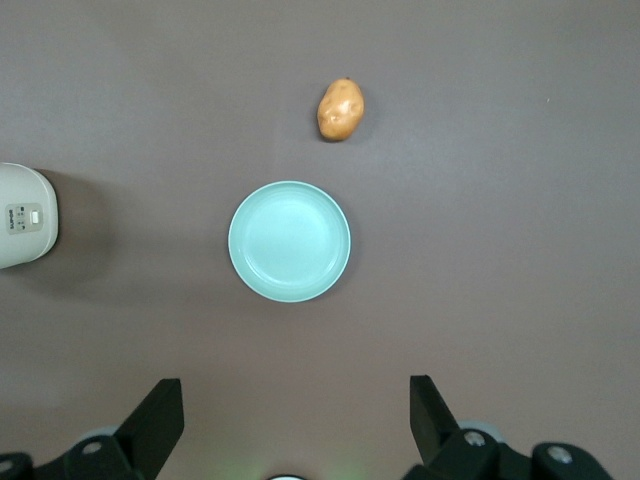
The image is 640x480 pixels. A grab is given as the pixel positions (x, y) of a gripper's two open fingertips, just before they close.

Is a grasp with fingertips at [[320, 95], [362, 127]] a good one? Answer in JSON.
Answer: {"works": true}

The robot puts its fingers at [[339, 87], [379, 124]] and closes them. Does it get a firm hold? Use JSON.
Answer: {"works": false, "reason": "finger_hits_object"}

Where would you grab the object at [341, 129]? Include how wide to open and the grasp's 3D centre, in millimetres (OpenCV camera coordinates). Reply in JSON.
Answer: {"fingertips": [[316, 98], [365, 125]], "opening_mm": 86, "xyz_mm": [26, -200, 598]}

